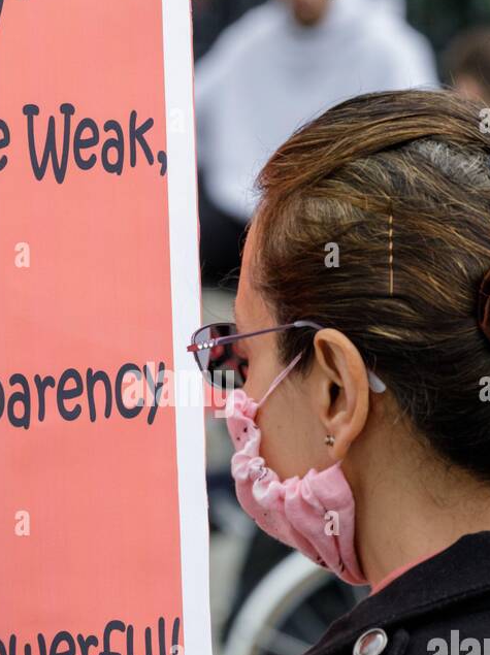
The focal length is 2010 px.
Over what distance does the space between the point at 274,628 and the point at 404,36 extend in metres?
3.54

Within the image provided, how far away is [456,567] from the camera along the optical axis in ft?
5.31

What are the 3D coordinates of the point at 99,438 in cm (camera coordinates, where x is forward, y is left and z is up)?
(195, 14, -11)

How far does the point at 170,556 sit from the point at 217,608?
5178 millimetres

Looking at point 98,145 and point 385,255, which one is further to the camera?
point 98,145

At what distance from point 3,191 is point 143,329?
0.63ft

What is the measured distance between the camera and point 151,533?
1965mm

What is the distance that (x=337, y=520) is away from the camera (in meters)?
1.74

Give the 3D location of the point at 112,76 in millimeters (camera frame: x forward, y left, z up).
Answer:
(1998, 130, 247)

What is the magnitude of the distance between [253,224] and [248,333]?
0.10 m

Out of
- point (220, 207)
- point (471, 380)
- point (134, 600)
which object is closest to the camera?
point (471, 380)

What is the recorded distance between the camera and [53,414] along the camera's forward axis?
1.92 m

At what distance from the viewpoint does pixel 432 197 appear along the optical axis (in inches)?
65.8

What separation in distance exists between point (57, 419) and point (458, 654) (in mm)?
521

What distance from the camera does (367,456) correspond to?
5.57ft

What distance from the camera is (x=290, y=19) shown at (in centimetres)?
788

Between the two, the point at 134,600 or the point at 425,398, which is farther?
the point at 134,600

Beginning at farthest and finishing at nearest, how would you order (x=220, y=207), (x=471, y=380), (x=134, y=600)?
(x=220, y=207)
(x=134, y=600)
(x=471, y=380)

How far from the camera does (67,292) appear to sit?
1945 mm

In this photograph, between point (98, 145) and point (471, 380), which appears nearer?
point (471, 380)

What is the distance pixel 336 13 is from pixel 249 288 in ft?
20.3

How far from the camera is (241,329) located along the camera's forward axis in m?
1.81

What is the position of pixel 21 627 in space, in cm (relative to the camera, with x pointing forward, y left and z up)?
(188, 21, -28)
